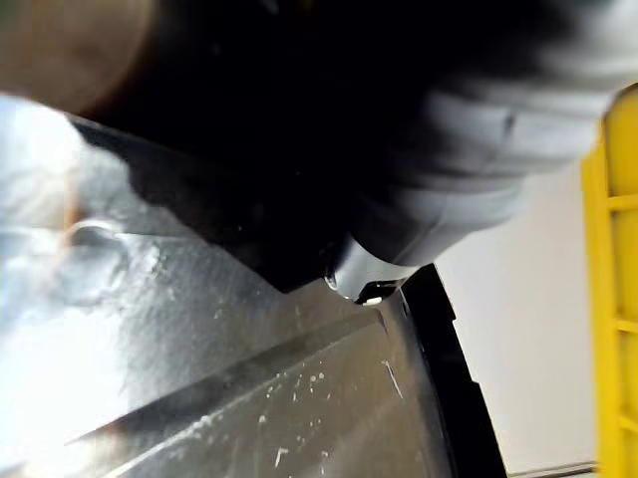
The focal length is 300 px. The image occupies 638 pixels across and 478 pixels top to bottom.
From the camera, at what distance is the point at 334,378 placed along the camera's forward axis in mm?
102

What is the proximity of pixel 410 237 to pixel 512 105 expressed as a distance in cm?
2.8

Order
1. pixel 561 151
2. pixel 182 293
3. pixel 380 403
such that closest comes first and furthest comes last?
pixel 561 151, pixel 182 293, pixel 380 403

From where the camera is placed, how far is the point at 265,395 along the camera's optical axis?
78 mm

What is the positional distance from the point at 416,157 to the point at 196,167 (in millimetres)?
52

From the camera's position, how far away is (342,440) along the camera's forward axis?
104 mm

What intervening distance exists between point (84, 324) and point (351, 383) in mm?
88

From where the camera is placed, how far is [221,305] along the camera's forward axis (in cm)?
7.1

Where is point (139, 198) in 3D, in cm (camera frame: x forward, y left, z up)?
(6.4, 4.1, 1.0)

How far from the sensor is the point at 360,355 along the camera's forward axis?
0.384ft

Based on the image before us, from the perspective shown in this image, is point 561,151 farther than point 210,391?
No

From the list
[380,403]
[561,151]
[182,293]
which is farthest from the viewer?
[380,403]

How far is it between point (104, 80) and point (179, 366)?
0.060 m

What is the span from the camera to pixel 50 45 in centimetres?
5.4

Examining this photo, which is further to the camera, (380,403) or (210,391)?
(380,403)

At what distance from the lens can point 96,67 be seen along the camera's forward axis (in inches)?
2.37

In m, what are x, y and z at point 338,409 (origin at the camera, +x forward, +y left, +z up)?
(0.104, -0.003, -0.056)

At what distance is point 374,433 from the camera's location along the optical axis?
0.124m

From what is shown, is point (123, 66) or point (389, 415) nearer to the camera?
point (123, 66)

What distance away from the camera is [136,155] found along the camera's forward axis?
0.064 meters

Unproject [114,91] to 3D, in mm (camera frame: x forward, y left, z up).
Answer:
(62, 44, 32)

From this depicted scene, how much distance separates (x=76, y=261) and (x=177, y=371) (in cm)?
2.8
